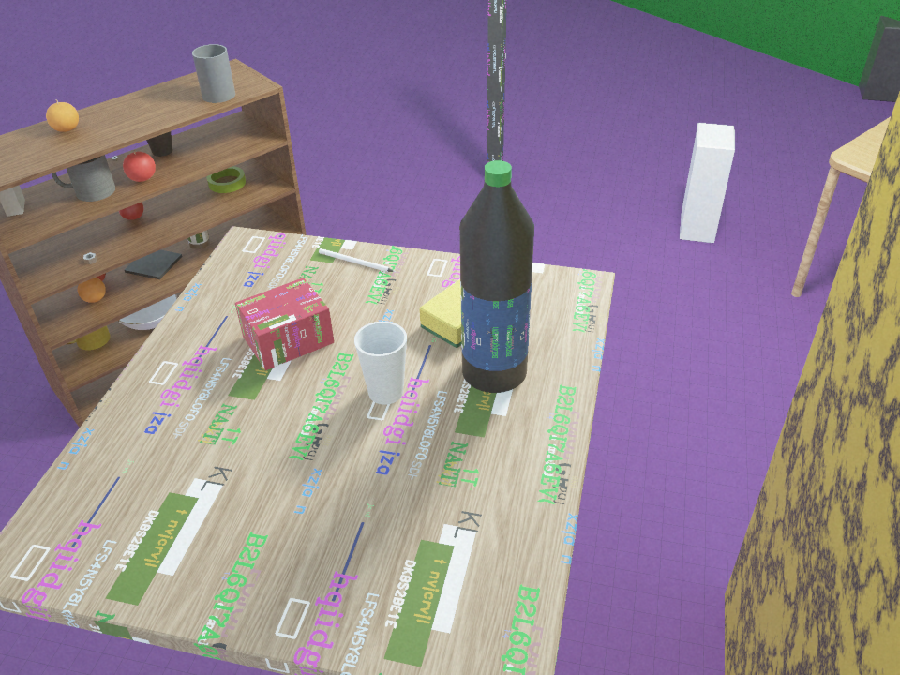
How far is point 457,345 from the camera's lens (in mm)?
1182

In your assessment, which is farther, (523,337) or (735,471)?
(735,471)

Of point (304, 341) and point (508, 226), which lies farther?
point (304, 341)

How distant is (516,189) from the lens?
3011 millimetres

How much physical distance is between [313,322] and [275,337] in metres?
0.057

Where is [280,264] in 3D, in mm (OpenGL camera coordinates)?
(-267, 115, -1342)

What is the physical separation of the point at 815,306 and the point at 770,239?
0.342 meters

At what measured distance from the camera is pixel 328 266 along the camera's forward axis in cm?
133.6

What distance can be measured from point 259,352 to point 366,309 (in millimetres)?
180

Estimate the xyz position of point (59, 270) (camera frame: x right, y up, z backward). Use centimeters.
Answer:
(-91.1, 15.6, -198.4)

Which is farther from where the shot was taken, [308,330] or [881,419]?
[308,330]

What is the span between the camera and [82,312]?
2087 mm

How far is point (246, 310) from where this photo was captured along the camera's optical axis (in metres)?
1.157

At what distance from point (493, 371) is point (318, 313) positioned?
0.254 m

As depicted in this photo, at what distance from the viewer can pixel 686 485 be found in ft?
6.599

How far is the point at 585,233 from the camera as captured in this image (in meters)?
2.797

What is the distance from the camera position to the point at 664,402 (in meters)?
2.215
